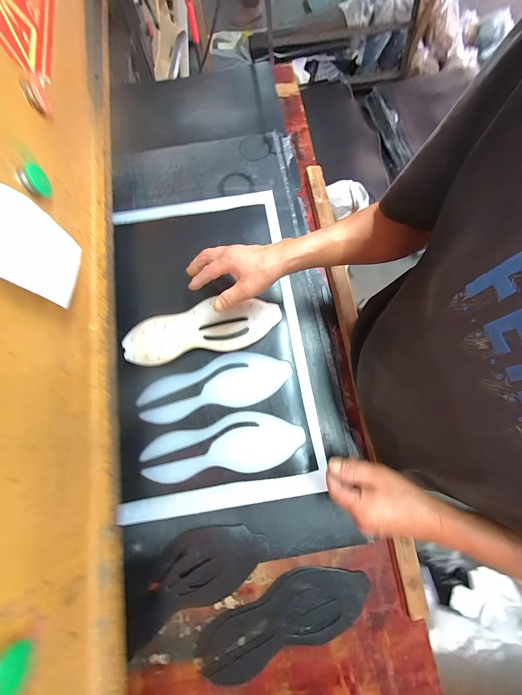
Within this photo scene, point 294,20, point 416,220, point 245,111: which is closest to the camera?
point 416,220

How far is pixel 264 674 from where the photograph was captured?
0.40 meters

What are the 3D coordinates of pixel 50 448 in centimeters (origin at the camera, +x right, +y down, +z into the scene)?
(-24.9, 11.9, 31.4)

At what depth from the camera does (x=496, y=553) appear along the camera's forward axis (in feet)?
0.92

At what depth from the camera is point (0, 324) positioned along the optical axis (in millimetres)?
287

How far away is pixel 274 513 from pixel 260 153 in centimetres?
76.8

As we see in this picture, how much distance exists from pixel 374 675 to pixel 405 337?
0.52 metres

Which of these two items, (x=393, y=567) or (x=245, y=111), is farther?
(x=245, y=111)

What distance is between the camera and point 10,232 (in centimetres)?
27.8

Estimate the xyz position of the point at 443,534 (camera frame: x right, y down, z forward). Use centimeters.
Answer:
(20.7, 21.3, 30.2)

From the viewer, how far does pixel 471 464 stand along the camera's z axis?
0.24 metres

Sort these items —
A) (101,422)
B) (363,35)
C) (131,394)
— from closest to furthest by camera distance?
(101,422) < (131,394) < (363,35)

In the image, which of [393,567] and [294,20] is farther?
[294,20]

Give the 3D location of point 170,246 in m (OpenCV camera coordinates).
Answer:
(-0.214, -0.240, 0.629)

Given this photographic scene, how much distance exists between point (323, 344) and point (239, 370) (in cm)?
17.2

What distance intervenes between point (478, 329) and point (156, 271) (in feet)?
2.19

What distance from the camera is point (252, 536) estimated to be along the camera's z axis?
443 mm

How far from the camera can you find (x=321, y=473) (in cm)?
44.4

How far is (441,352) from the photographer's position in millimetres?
243

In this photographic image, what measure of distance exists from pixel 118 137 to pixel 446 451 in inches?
34.33

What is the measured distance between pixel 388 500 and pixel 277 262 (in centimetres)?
33.6

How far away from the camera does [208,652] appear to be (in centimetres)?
40.8

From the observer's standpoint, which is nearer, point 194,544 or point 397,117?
point 194,544
